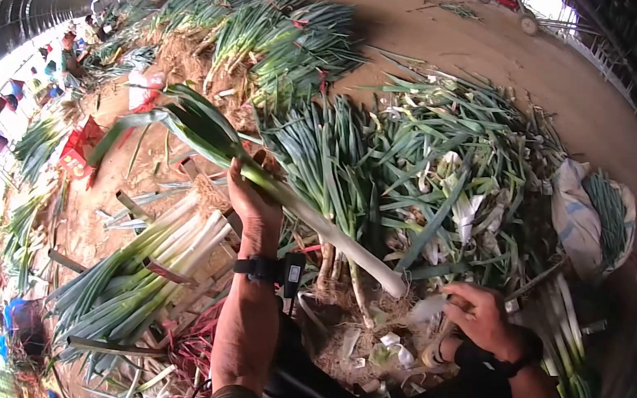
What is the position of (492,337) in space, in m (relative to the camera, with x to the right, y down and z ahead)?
(0.242, 0.193, 0.249)

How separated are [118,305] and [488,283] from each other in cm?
126.9

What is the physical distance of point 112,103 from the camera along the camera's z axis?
1.732 m

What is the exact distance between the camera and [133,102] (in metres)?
1.549

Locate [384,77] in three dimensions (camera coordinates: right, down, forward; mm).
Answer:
(421, -775, 1436)

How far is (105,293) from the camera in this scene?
1.860 ft

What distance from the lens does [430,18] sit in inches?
86.68

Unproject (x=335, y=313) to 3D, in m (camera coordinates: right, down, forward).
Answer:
(0.060, 0.393, 0.801)

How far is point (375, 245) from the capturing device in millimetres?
887

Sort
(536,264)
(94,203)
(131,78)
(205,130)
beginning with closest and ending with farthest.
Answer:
1. (205,130)
2. (536,264)
3. (94,203)
4. (131,78)

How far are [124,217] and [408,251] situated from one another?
1.375m

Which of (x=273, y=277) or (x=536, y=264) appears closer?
(x=273, y=277)

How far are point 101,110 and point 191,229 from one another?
234.4 centimetres

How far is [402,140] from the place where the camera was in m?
1.016

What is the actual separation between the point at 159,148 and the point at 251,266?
1360 mm

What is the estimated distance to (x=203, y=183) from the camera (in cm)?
75.5

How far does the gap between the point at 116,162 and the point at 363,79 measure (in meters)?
1.735

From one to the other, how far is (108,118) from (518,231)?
118.31 inches

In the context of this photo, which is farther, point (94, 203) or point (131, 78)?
point (131, 78)

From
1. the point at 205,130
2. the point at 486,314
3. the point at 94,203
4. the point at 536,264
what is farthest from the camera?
the point at 94,203

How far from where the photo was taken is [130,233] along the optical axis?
100.1 centimetres

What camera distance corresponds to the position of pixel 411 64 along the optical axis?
1559 mm
